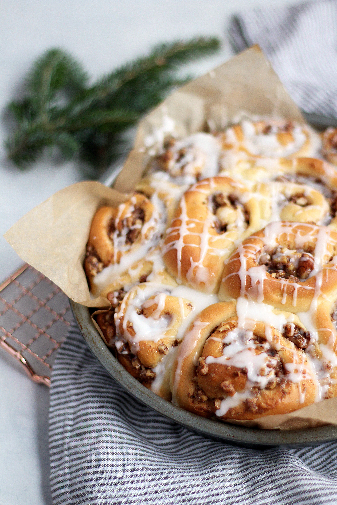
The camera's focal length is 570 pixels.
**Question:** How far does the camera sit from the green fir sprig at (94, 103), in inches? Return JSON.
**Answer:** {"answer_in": 17.9}

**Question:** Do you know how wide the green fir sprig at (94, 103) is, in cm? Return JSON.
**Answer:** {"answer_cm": 9.7}

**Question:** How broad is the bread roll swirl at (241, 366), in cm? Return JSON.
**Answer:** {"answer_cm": 7.4}

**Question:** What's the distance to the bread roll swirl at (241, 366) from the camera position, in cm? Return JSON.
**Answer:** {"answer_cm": 29.3}

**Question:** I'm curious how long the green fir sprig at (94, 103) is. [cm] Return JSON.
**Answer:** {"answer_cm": 18.6}

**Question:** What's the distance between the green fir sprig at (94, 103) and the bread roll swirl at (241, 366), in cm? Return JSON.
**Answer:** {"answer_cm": 26.0}

